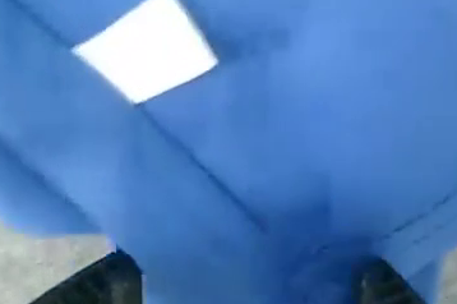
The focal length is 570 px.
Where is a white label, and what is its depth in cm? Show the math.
Location: (146, 49)
Edge pixels: (108, 81), (195, 23)
Size in the image = √((195 - 108)² + (81 - 23)²) = 105 px
Real size ≈ 2.5 cm
Distance = focal length × real size / size in the image = 570 × 2.5 / 105 = 13.6 cm
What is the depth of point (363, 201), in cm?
14.1
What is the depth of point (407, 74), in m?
0.128
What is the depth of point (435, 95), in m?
0.130
